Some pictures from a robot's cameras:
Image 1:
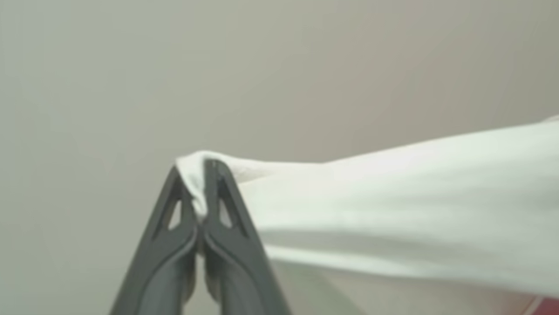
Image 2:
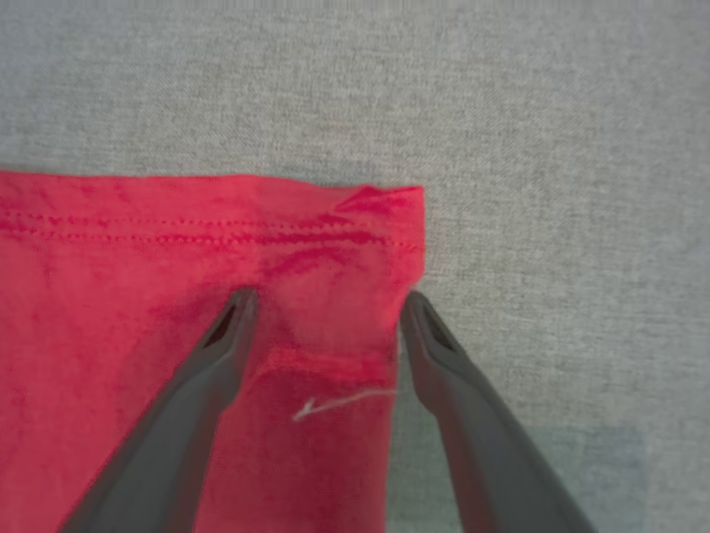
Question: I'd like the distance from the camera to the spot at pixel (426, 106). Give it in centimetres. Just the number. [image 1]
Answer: 45.9

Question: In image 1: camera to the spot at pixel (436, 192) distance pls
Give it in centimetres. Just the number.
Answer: 15.1

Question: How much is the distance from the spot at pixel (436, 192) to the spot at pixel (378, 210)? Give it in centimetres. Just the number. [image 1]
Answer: 2.1

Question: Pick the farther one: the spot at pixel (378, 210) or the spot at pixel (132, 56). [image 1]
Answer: spot at pixel (132, 56)

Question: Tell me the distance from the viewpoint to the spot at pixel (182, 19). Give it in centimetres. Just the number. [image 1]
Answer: 35.1

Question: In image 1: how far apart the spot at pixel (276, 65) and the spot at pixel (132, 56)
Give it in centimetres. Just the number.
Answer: 13.0

